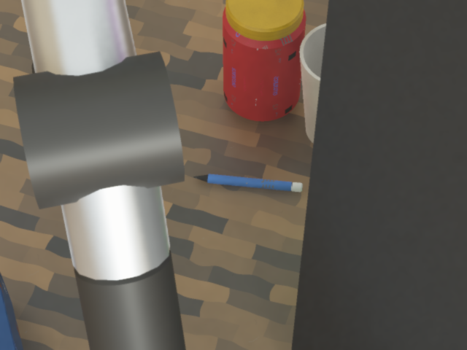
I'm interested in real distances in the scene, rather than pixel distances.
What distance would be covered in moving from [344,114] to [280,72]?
0.413 meters

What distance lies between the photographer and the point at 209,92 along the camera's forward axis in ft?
3.276

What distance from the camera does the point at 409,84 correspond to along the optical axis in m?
0.440

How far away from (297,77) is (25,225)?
0.278m

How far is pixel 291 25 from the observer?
88.0 centimetres

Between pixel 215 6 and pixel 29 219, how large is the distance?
305 mm

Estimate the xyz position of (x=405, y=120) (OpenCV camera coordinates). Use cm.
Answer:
(7.6, -2.4, 45.8)

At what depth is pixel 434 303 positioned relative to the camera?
517 millimetres

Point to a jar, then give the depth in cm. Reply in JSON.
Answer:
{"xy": [263, 57], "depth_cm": 89.7}

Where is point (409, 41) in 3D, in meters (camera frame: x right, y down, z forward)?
(0.072, -0.055, 0.424)

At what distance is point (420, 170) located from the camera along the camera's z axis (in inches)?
18.35

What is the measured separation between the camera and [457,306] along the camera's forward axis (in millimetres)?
495

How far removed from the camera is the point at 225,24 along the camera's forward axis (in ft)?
2.958

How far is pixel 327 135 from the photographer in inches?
21.23

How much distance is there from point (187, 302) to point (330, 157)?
1.158 feet

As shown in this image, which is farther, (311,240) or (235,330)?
(235,330)

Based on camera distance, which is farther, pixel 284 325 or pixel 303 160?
pixel 303 160

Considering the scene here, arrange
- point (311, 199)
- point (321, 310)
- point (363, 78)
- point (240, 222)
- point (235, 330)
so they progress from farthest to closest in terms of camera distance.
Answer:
point (240, 222) → point (235, 330) → point (321, 310) → point (311, 199) → point (363, 78)
